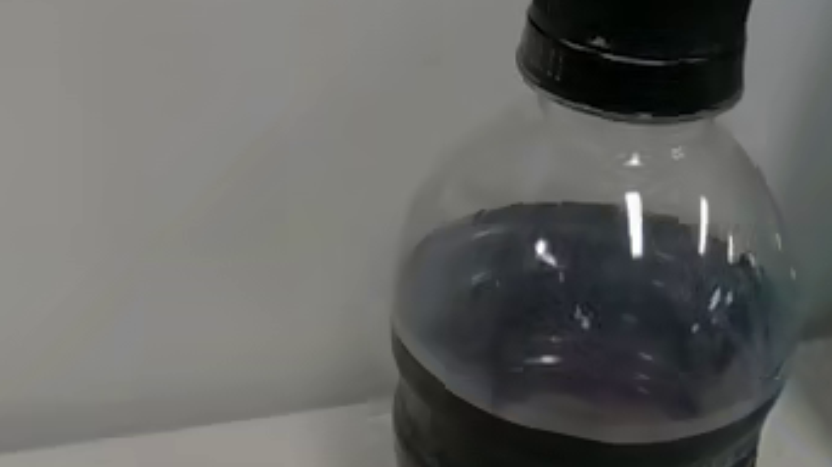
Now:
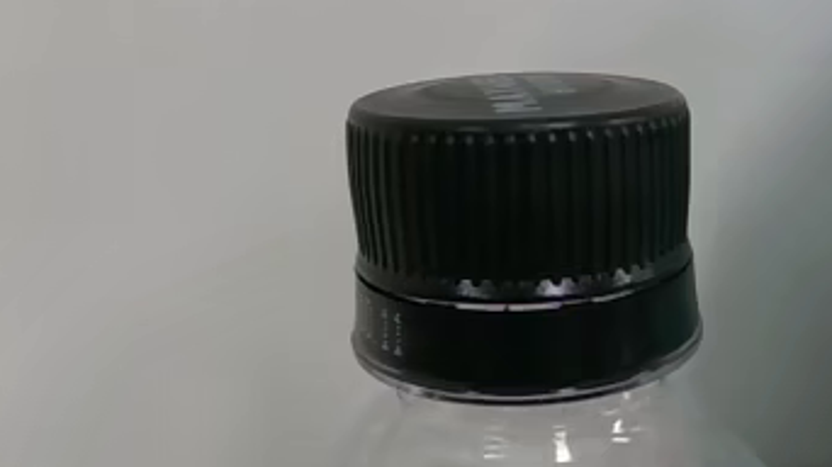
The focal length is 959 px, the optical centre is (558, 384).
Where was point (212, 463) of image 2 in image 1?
[373, 228]
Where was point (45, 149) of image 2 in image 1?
out of view
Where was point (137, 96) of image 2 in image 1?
out of view
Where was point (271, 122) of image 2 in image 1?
out of view
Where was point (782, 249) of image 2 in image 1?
out of view
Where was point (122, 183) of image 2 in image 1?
out of view
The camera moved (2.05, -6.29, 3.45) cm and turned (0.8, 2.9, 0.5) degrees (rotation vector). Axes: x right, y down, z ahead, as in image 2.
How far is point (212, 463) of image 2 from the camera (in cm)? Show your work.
Same point in image 1: (373, 228)
Lens distortion: small
Corrected for the turn = (373, 228) rotated by (-0.8, -2.9, -0.5) degrees = (321, 242)
Parallax in y = 242 - 463 = -221 px
Pixels from centre = 242 - 384 = -142 px
Depth = (focal length × move down - pixels from centre × move ahead) / parallax = (959 × (-6.29) - (-142) × 3.45) / (-221) = (-6032.11 - (-489.9)) / (-221) = -5542.21 / (-221) = 25.1 cm
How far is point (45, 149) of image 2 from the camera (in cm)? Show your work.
Same point in image 1: out of view, so can't triangulate
Estimated depth ≈ 18.8 cm
